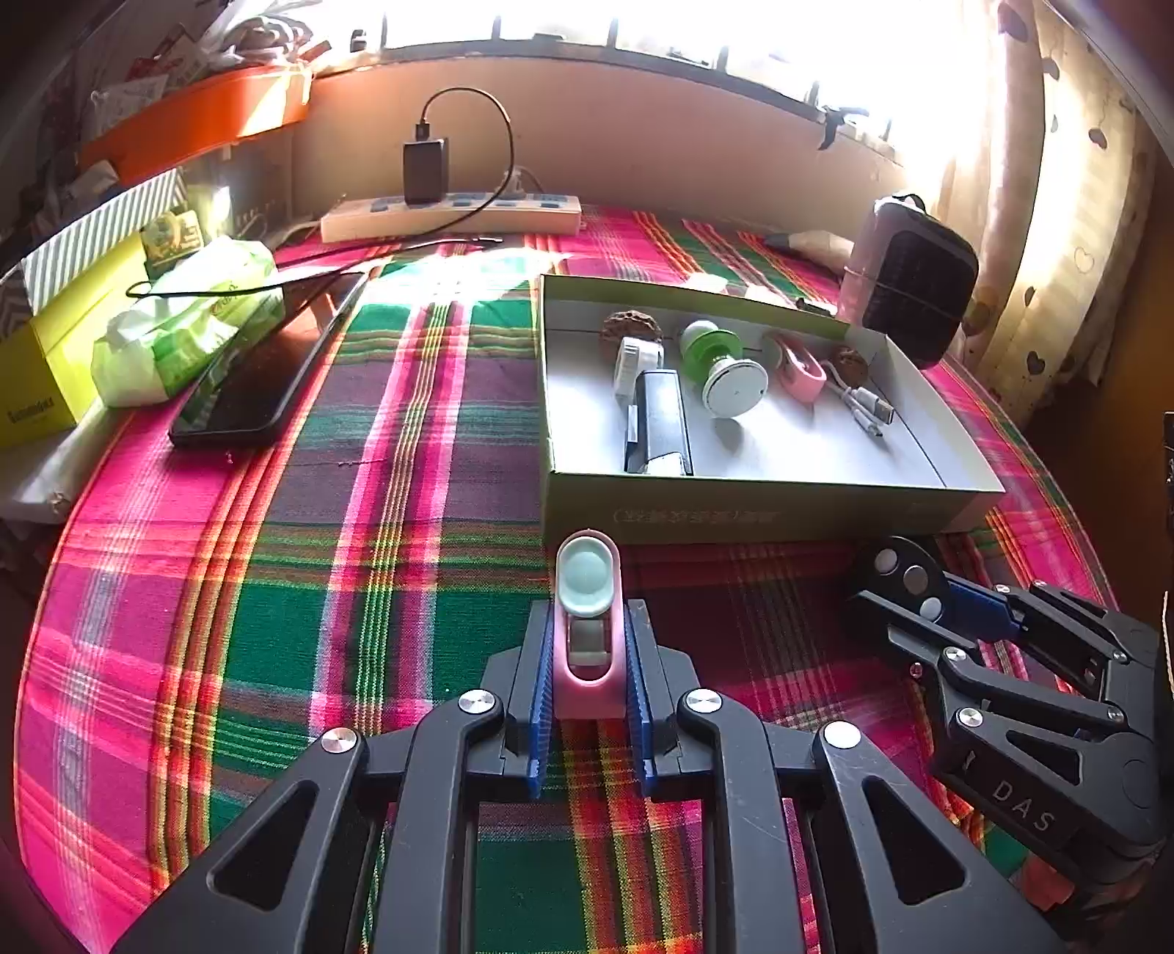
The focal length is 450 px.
In this frame rotated by 180 degrees, is the black phone to the left or right of the pink clip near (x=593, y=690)?

right

A robot ignoring depth compares the image sizes of the pink clip and the black phone. Would it underestimate or overestimate the true size of the black phone relative to the pink clip?

underestimate

If this photo were flipped top to bottom, would the black phone appear to the left or right of the pink clip?

left

Suppose a haze effect is added that grows stronger toward the bottom of the picture; which of the pink clip or the black phone looks hazier?

the pink clip

Suppose the photo is turned upside down. Does the black phone end up nearer the bottom than the pink clip?

yes

